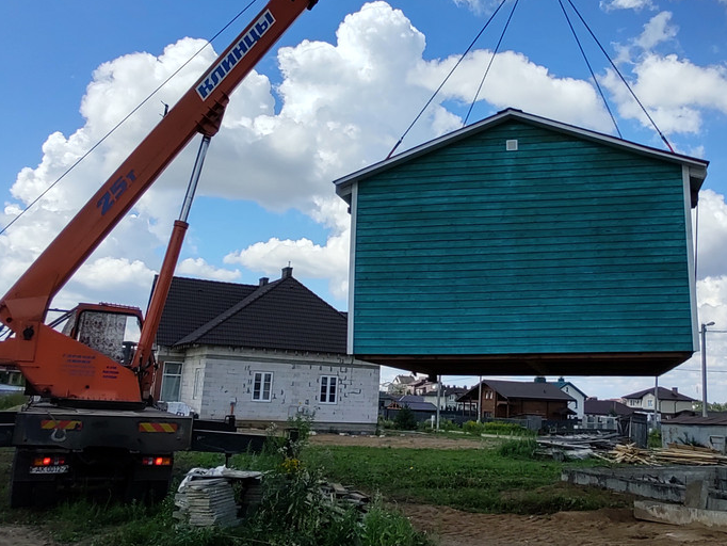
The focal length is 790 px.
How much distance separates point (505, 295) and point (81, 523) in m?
6.49

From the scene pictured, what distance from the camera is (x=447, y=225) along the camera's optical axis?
12.5m

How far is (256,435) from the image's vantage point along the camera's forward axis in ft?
39.5

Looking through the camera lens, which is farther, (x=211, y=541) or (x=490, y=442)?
(x=490, y=442)

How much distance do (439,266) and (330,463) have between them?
18.3 ft

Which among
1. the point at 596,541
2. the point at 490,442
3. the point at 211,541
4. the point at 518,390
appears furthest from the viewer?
the point at 518,390

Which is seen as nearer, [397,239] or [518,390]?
[397,239]

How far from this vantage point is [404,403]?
2974 inches

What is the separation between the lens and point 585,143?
1192 centimetres

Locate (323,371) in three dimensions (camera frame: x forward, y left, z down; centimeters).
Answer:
(3276, 155, 403)

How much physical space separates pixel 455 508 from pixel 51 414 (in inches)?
252

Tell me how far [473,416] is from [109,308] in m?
66.3

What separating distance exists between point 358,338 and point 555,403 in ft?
210

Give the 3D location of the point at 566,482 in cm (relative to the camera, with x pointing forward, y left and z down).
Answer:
(1583, -415, 426)

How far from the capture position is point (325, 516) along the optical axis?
9193 mm

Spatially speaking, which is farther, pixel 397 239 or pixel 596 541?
pixel 397 239

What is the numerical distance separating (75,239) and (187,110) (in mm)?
2450

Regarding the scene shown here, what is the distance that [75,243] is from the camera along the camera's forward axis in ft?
37.1

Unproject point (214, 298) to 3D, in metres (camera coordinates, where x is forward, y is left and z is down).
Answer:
(35.15, 6.37, 1.07)

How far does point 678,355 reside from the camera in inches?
454

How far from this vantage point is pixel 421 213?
41.5 feet

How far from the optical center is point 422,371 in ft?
50.6

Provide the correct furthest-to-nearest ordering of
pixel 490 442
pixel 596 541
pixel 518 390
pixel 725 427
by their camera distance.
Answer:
1. pixel 518 390
2. pixel 490 442
3. pixel 725 427
4. pixel 596 541
